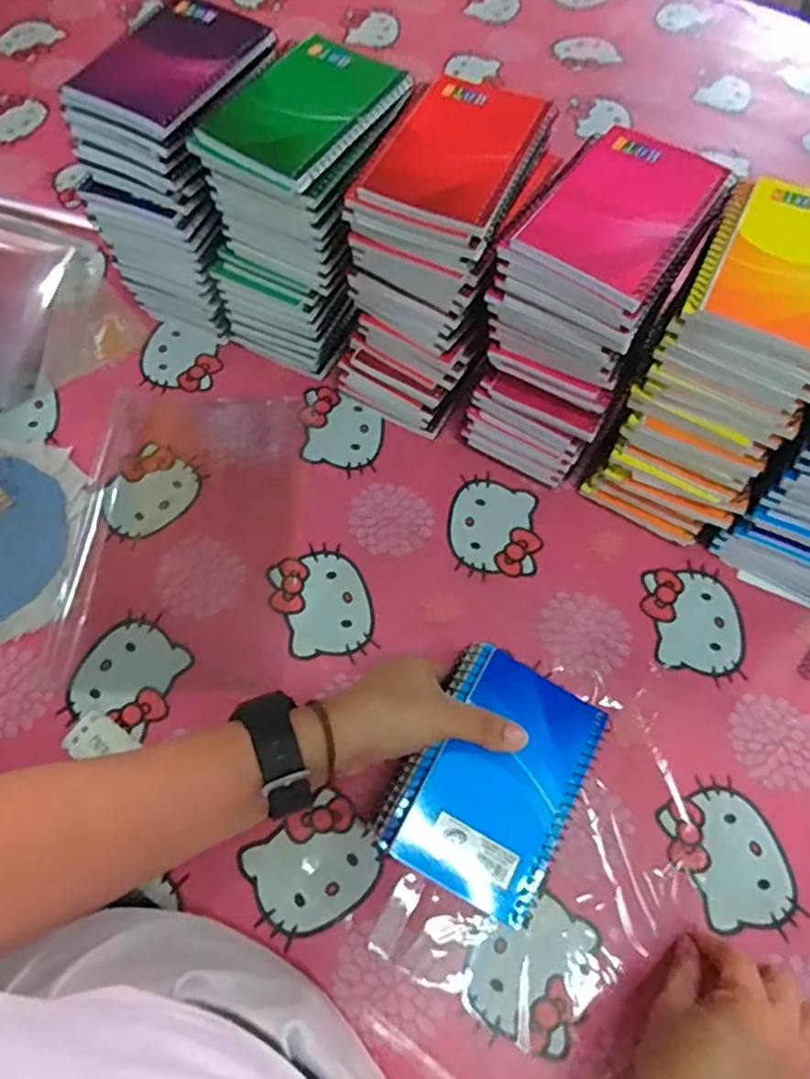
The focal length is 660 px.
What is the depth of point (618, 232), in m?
0.391
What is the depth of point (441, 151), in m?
0.409
